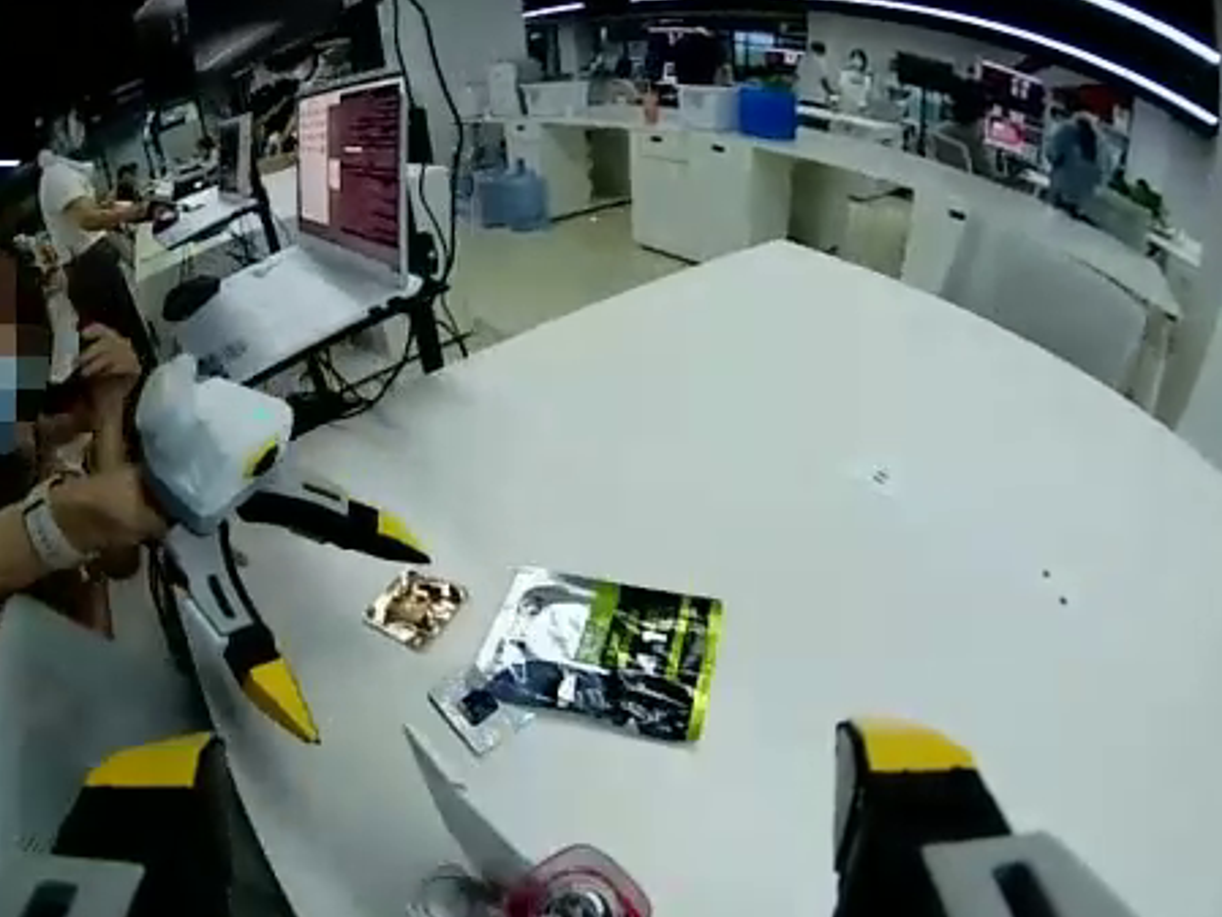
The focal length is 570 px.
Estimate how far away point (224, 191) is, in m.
1.342
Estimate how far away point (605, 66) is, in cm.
446.1
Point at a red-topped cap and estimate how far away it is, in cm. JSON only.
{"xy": [578, 912], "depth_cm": 13.4}
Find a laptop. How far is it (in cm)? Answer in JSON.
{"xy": [344, 186], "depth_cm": 60.3}
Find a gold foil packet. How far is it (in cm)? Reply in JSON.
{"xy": [412, 610], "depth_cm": 42.6}
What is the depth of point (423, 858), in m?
0.281
